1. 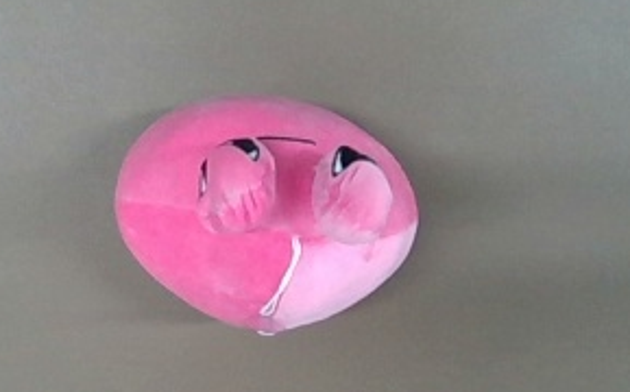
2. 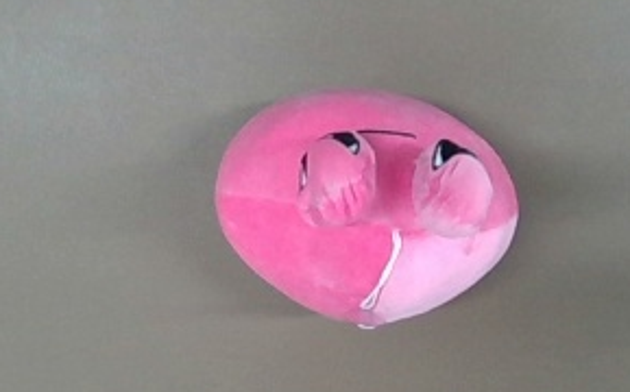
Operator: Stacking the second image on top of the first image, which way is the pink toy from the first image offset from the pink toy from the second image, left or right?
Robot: left
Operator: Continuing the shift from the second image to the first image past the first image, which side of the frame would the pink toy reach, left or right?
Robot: left
